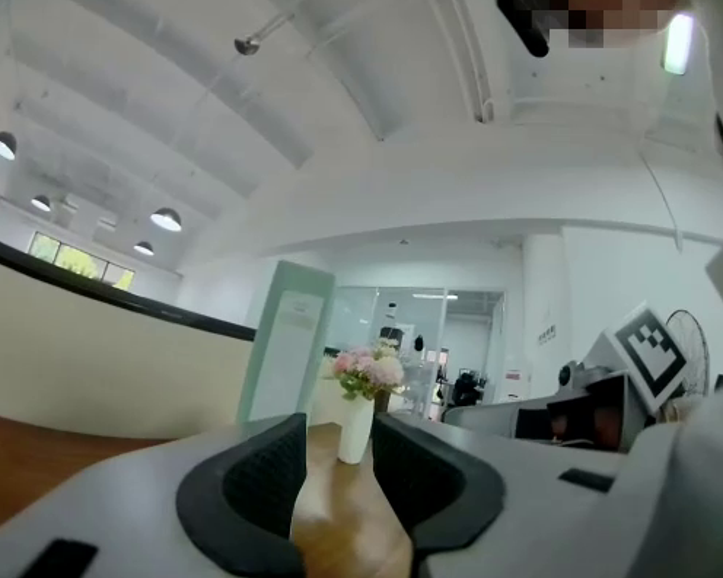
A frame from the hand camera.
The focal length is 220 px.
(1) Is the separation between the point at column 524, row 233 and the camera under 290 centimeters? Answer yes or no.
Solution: yes
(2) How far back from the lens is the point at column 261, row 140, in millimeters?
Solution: That's 2670 millimeters.
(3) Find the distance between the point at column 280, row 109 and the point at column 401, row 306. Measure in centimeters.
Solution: It comes to 338.8 centimeters.
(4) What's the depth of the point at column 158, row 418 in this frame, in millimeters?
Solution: It's 301 millimeters away.
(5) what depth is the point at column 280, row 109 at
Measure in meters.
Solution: It's roughly 2.268 meters from the lens.
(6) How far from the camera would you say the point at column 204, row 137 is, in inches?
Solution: I'd estimate 97.5 inches.
